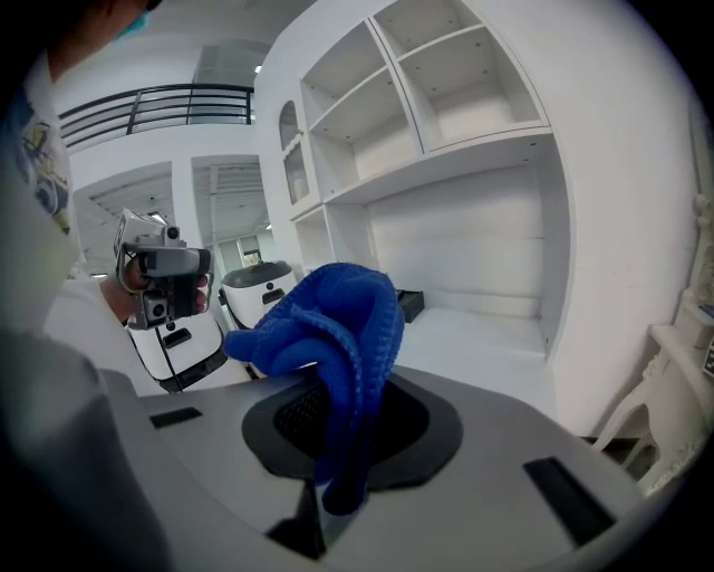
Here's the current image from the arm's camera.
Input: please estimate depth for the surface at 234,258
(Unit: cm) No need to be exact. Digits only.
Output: 492
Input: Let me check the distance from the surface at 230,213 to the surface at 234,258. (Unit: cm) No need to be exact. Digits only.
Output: 232
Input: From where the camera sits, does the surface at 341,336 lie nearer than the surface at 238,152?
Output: Yes
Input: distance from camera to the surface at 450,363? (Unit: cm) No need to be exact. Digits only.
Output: 39
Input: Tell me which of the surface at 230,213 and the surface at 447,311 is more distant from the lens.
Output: surface at 230,213
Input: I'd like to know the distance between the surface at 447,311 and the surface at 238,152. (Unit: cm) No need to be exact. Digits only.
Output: 237
